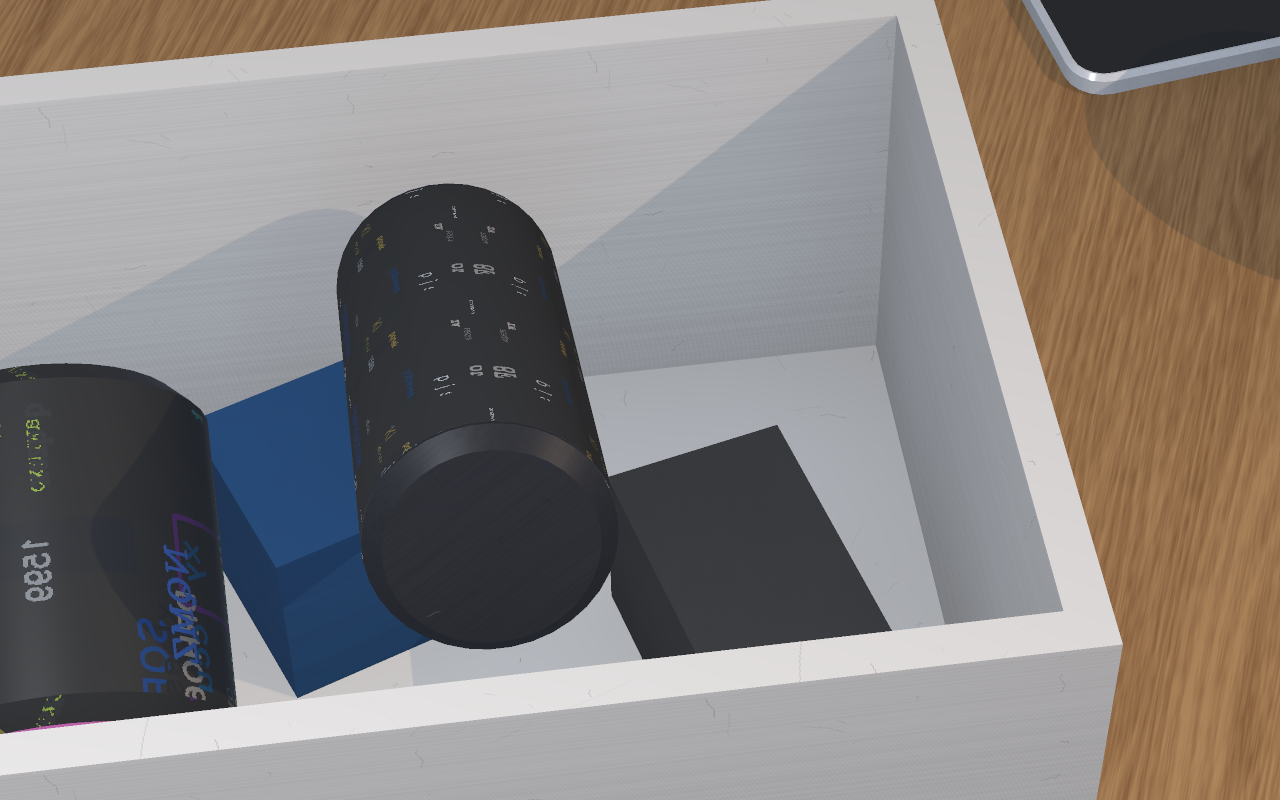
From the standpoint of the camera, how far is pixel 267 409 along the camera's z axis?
29.71 inches

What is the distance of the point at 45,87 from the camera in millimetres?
734

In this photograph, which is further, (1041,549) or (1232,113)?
(1232,113)

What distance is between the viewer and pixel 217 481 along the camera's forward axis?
0.748 meters

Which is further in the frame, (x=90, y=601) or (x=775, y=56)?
(x=775, y=56)

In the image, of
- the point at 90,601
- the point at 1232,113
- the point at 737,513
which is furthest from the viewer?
the point at 1232,113

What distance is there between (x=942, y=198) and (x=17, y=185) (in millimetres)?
221

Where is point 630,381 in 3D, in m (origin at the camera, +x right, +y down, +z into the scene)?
(-0.003, -0.005, 0.827)

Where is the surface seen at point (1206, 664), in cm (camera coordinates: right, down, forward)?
(13.9, 6.5, 76.8)

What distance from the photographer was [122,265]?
77.5cm

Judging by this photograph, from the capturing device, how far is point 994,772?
2.137 ft

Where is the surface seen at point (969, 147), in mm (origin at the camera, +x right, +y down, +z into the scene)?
(75, -58, 717)

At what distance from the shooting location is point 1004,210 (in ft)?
2.859

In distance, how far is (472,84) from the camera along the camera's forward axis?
2.445 ft

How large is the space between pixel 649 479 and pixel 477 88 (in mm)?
102

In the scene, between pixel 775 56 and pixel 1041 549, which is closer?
pixel 1041 549

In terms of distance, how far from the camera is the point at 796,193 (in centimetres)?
78.8

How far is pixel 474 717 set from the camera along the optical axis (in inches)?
24.15

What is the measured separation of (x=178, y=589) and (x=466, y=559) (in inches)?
3.45

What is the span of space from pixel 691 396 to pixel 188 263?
138mm

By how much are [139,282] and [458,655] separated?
123mm

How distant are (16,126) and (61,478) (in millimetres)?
96

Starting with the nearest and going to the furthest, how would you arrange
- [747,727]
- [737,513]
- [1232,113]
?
[747,727] < [737,513] < [1232,113]
